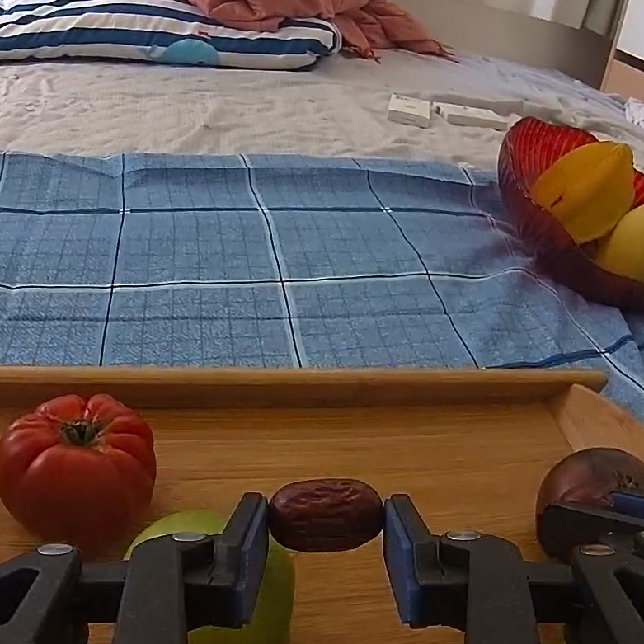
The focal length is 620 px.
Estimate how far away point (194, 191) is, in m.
0.474
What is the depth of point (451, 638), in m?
0.213
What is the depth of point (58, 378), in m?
0.261
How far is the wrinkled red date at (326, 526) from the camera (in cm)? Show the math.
Real span ≈ 1.9 cm
Opposite edges: (326, 478), (326, 553)
Span in the image = 553 − 478 = 75 px
Distance = focal length × real span ÷ span in the image = 620 × 1.9 ÷ 75 = 15.7 cm
